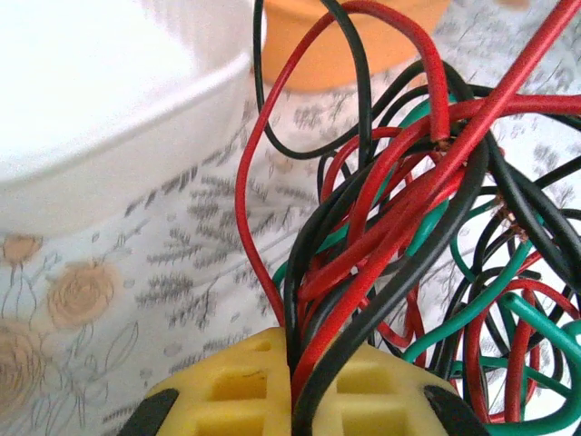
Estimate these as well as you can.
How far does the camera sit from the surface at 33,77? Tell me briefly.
Somewhere near 20.6 cm.
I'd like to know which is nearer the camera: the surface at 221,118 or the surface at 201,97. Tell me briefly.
The surface at 201,97 is closer to the camera.
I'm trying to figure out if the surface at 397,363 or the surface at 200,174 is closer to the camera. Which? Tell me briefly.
That would be the surface at 397,363.
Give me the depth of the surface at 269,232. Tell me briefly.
It's about 18.2 cm away.
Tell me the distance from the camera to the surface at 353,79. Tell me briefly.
23.3 cm.
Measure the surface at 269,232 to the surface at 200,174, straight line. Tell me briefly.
My estimate is 5.0 cm.
